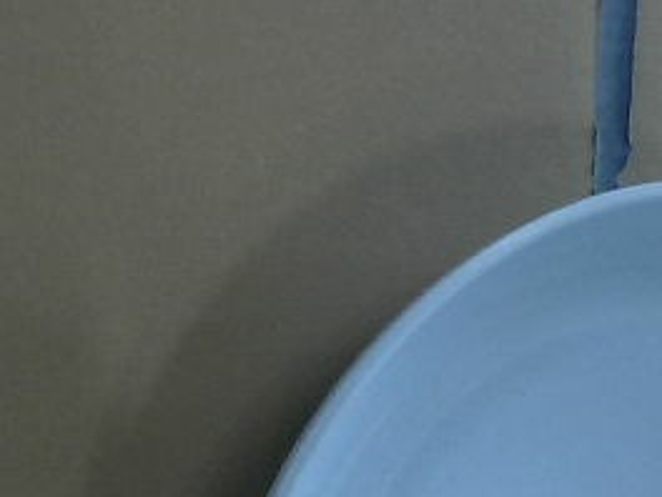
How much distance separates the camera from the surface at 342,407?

Roughly 7 inches from the viewpoint.

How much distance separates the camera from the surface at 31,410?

Roughly 8 inches from the viewpoint.

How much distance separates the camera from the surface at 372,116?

Roughly 9 inches from the viewpoint.

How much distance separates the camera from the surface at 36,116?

Roughly 8 inches from the viewpoint.

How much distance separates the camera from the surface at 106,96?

Roughly 8 inches from the viewpoint.

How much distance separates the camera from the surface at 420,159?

Roughly 9 inches from the viewpoint.

